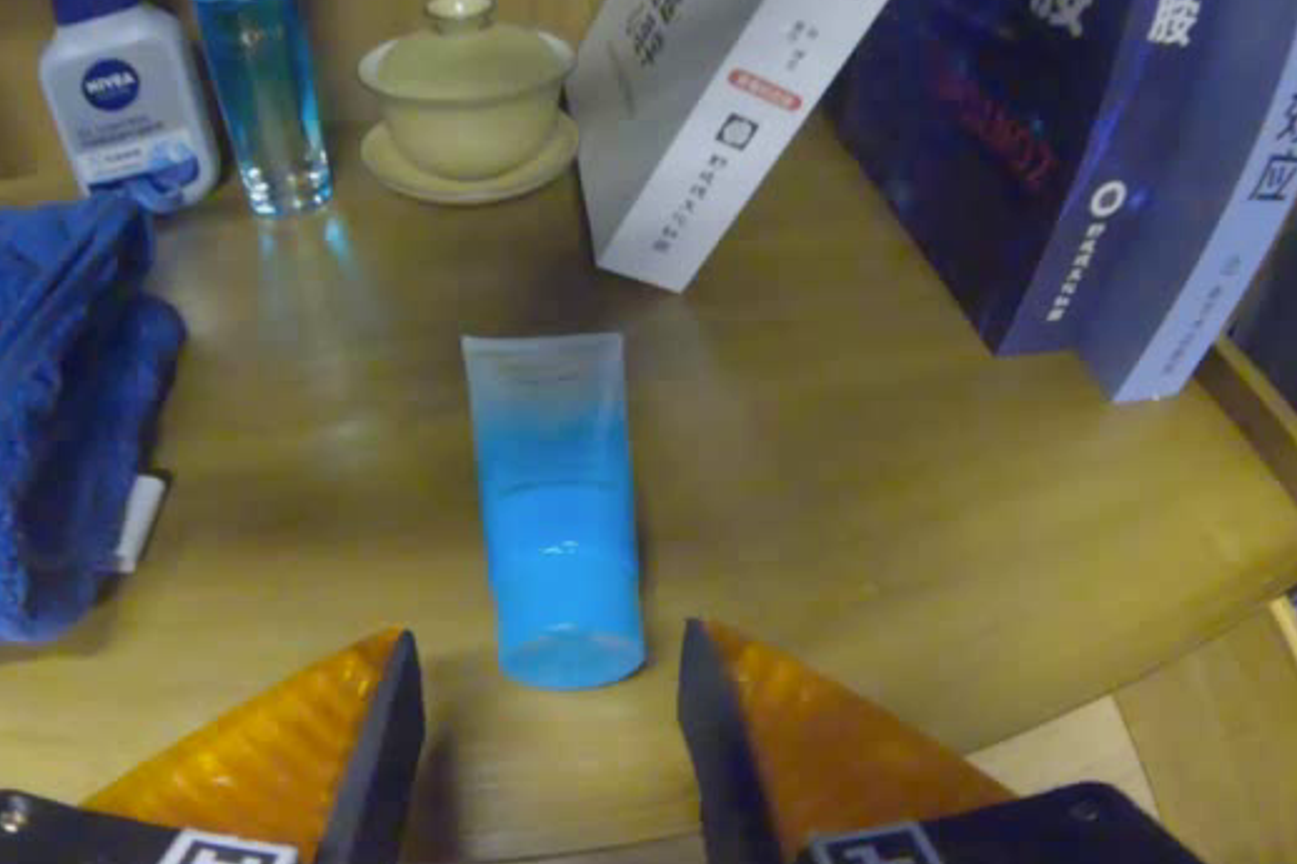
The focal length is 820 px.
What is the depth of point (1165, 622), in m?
0.167
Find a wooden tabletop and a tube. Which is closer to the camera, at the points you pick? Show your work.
Wooden tabletop: pixel (890, 477), depth: about 21.5 cm
Tube: pixel (552, 502), depth: about 16.7 cm
Depths: 16.7 < 21.5
Answer: tube
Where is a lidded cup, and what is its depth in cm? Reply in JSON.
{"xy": [466, 88], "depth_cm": 27.9}
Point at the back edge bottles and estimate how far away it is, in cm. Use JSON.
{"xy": [128, 88], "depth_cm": 28.1}
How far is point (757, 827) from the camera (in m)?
0.081
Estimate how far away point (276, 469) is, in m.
0.223
